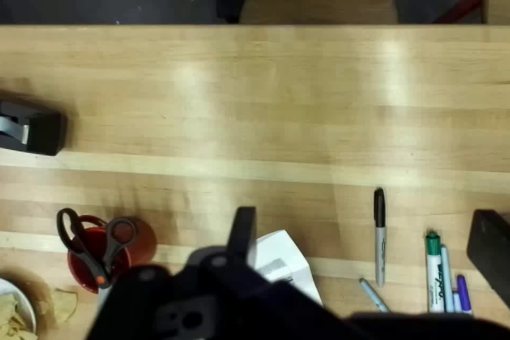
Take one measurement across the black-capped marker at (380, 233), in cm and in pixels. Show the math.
Real span ≈ 13.6 cm
Edges: (379, 187), (382, 286)
Span in the image = √((382 - 379)² + (286 - 187)²) = 99 px
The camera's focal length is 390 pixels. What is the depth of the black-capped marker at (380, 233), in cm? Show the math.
Distance from the camera = focal length × real span / span in the image = 390 × 13.6 / 99 = 53.6 cm
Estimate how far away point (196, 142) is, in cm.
54.2
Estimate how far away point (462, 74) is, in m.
0.488
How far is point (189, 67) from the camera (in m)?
0.528
